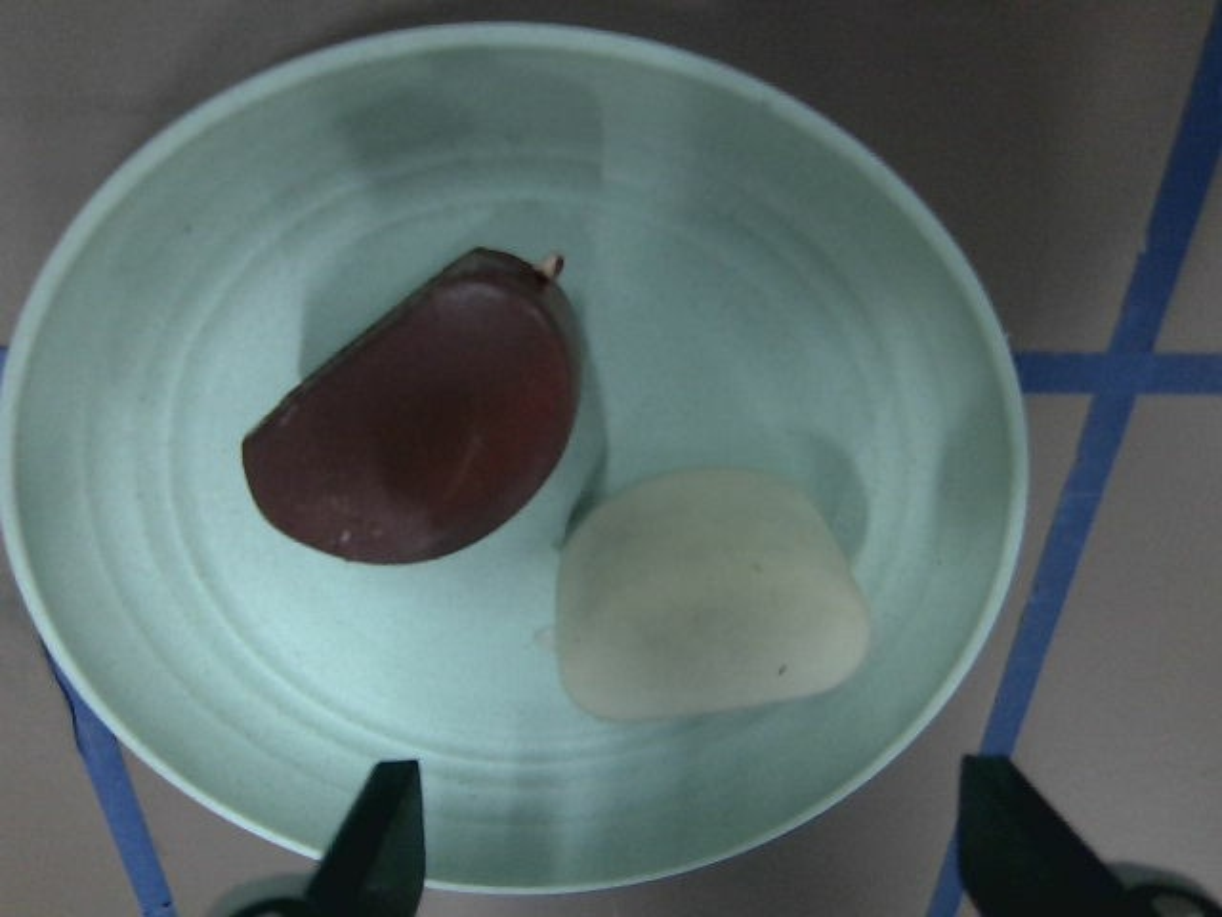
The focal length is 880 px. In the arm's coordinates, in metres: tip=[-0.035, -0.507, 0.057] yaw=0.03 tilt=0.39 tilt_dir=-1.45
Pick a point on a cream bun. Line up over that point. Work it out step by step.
Cream bun: pixel (707, 597)
Spot straight below the gripper: (675, 712)
Gap right in the image ≈ 0.005 m
Gap up in the image ≈ 0.028 m
Image right, in the arm's axes = (cos(yaw), sin(yaw)) = (cos(0.03), sin(0.03)) = (1.000, 0.030)
Image up, in the arm's axes = (-sin(yaw), cos(yaw)) = (-0.030, 1.000)
Move = gap right * image right + gap up * image up = 0.005 * (1.000, 0.030) + 0.028 * (-0.030, 1.000) = (0.004, 0.028) m
Goal = tip + move = (-0.035, -0.507) + (0.004, 0.028) = (-0.031, -0.479) m
Distance to move = sqrt(0.004^2 + 0.028^2) = 0.028 m
Lined up before moving (within 0.02 m)? 0.028 >= 0.02, so no
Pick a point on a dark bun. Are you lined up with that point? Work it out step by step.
Dark bun: pixel (421, 442)
Spot straight below the gripper: (675, 712)
Gap right in the image ≈ -0.043 m
Gap up in the image ≈ 0.061 m
Image right, in the arm's axes = (cos(yaw), sin(yaw)) = (cos(0.03), sin(0.03)) = (1.000, 0.030)
Image up, in the arm's axes = (-sin(yaw), cos(yaw)) = (-0.030, 1.000)
Move = gap right * image right + gap up * image up = -0.043 * (1.000, 0.030) + 0.061 * (-0.030, 1.000) = (-0.045, 0.060) m
Goal = tip + move = (-0.035, -0.507) + (-0.045, 0.060) = (-0.080, -0.447) m
Distance to move = sqrt((-0.045)^2 + 0.060^2) = 0.075 m
Lined up (within 0.02 m)? 0.075 >= 0.02, so no
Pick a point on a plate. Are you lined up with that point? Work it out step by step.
Plate: pixel (764, 247)
Spot straight below the gripper: (675, 712)
Gap right in the image ≈ 0.019 m
Gap up in the image ≈ 0.083 m
Image right, in the arm's axes = (cos(yaw), sin(yaw)) = (cos(0.03), sin(0.03)) = (1.000, 0.030)
Image up, in the arm's axes = (-sin(yaw), cos(yaw)) = (-0.030, 1.000)
Move = gap right * image right + gap up * image up = 0.019 * (1.000, 0.030) + 0.083 * (-0.030, 1.000) = (0.017, 0.084) m
Goal = tip + move = (-0.035, -0.507) + (0.017, 0.084) = (-0.018, -0.423) m
Distance to move = sqrt(0.017^2 + 0.084^2) = 0.086 m
Lined up (within 0.02 m)? 0.086 >= 0.02, so no
